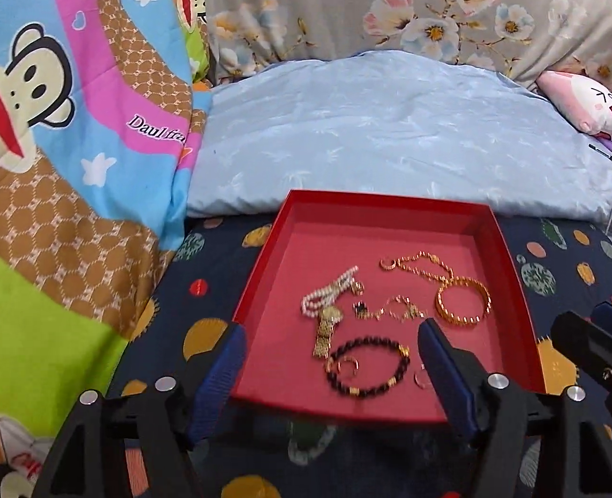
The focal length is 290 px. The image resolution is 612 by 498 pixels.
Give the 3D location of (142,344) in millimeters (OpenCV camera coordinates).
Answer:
(-172, 98, 260)

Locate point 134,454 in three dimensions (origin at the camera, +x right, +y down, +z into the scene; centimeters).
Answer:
(-15.3, 17.6, 17.5)

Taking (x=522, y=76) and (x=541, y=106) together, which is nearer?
(x=541, y=106)

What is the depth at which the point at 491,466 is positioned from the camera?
0.040 m

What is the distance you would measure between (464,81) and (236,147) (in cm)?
79.3

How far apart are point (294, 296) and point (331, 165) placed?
20.3 cm

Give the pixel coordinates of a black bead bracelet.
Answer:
[367,367]

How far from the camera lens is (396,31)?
781 mm

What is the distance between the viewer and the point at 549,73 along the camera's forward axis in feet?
2.139

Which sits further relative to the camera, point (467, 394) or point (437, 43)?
point (437, 43)

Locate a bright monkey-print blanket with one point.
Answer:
(44, 126)

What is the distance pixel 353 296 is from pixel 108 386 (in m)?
0.273

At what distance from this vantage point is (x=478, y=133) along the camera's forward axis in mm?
480

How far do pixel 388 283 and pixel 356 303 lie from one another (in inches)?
1.67

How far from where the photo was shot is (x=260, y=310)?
0.269 m

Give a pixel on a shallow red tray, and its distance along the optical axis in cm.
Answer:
(516, 288), 21.2 cm

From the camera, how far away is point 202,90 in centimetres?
63.6

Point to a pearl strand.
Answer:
[329,289]

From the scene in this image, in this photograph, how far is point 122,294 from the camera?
0.902ft

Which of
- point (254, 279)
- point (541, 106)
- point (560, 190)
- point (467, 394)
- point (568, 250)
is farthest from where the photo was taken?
point (541, 106)

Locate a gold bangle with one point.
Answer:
[463,300]

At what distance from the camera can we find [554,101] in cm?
66.6

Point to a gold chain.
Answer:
[420, 264]
